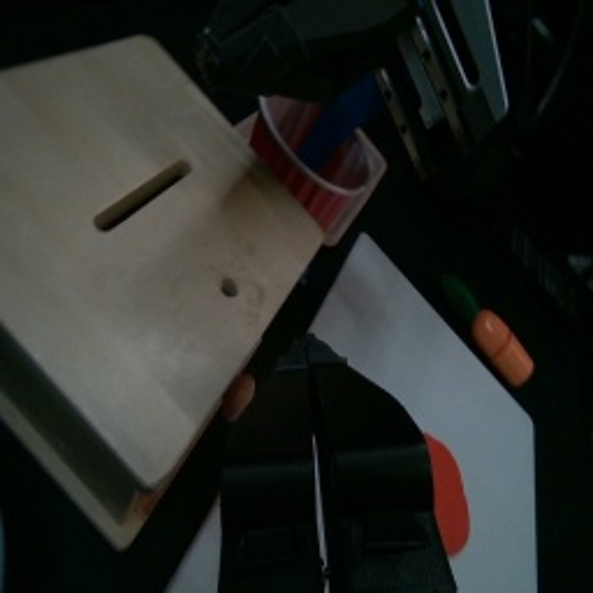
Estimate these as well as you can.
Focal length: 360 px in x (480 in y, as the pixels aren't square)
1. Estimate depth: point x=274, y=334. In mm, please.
I'd say 304 millimetres.
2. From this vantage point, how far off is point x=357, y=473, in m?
Somewhere near 0.078 metres.
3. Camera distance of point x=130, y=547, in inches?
That's 7.7 inches.
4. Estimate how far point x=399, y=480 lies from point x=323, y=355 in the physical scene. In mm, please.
54 millimetres
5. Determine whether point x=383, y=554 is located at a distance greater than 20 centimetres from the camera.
no
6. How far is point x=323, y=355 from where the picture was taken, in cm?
Looks like 12.4 centimetres.
